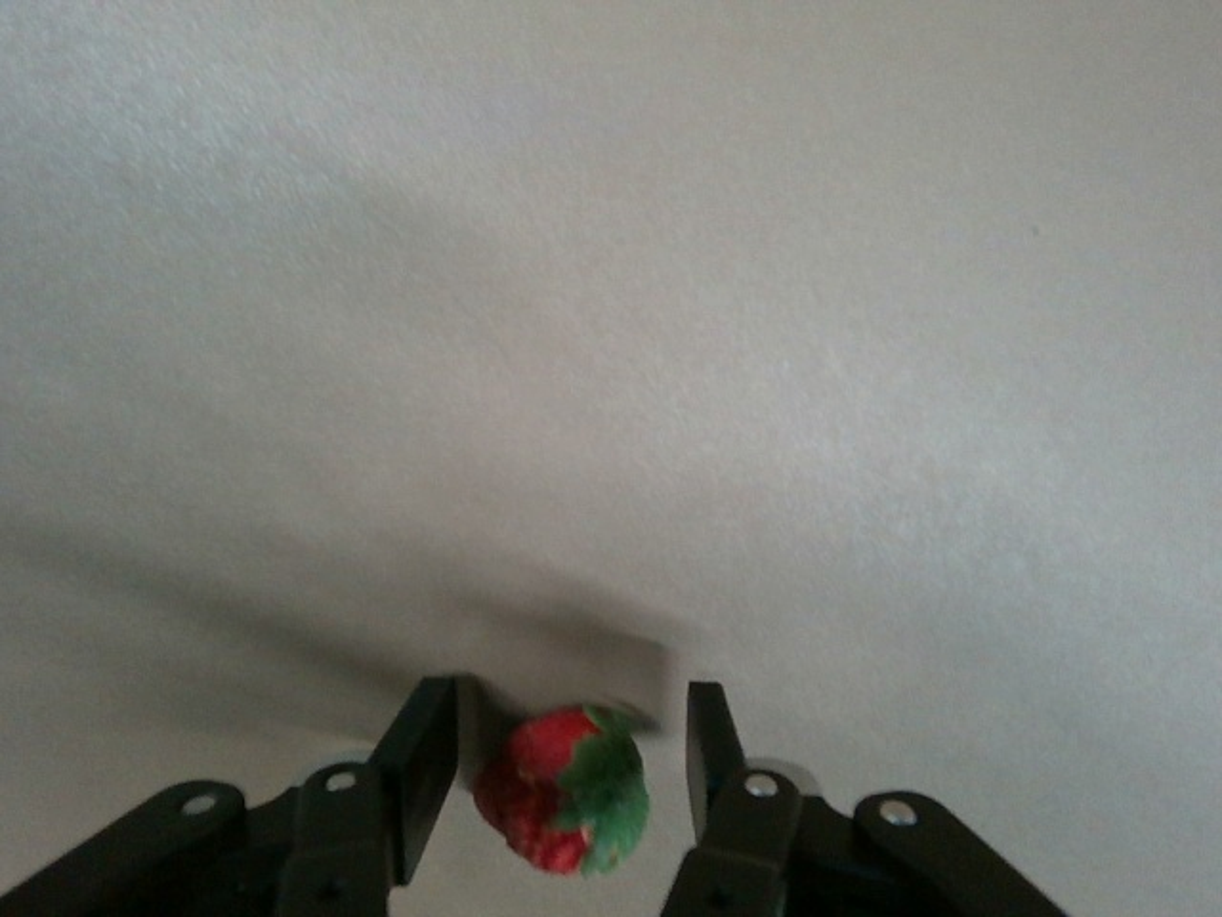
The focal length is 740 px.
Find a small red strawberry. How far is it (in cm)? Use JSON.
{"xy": [562, 791], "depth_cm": 14.0}
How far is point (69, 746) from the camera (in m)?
0.150
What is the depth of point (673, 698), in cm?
16.3
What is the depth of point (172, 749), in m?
0.152
